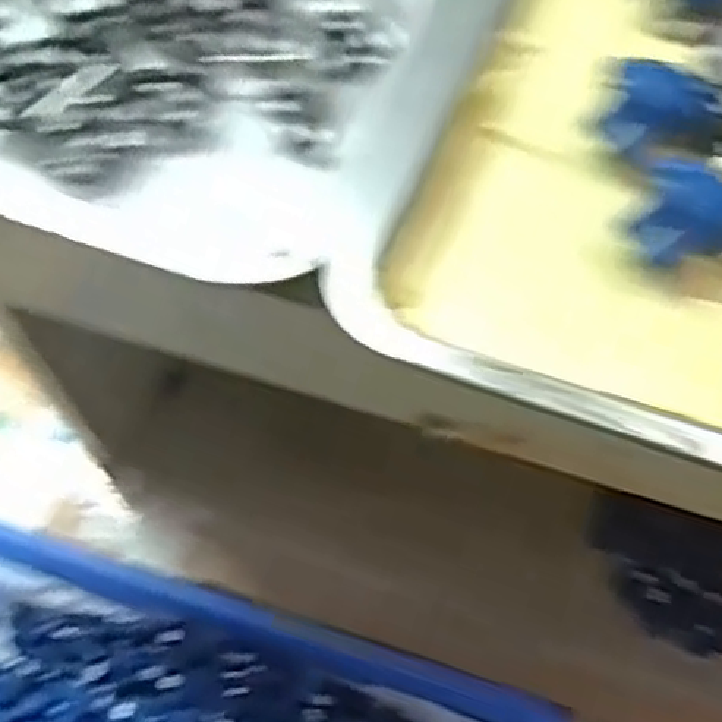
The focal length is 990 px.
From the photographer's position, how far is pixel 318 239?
349 millimetres

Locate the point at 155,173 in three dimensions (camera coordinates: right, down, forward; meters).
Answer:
(-0.077, -0.069, 0.388)

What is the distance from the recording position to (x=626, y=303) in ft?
1.154

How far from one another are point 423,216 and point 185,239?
85mm

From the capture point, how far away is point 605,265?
35.7cm

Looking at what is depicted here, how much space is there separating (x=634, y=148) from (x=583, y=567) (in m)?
0.262

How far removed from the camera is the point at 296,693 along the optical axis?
0.514 m

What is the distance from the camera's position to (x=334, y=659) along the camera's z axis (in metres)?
0.536

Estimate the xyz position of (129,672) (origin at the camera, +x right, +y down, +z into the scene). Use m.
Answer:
(-0.125, 0.169, 0.520)

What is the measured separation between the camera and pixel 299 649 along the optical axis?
534mm

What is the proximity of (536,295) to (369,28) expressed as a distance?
122 millimetres

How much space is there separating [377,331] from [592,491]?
260 mm

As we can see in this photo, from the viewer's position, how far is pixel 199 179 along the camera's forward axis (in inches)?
15.06

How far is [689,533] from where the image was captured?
54.4cm

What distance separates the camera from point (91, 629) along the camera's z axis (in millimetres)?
552

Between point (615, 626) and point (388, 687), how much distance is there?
0.132 m

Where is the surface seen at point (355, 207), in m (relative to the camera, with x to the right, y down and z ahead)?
(-0.002, -0.052, 0.355)
